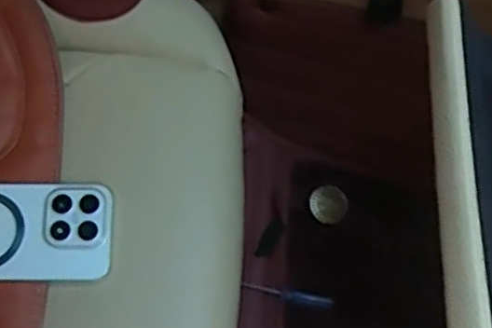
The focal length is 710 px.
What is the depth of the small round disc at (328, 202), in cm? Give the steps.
Endpoints: (308, 204), (349, 204)
True span ≈ 4.1 cm
Span in pixels = 349 − 308 = 41 px
Depth = focal length × true span / span in pixels = 710 × 4.1 / 41 = 71.0 cm
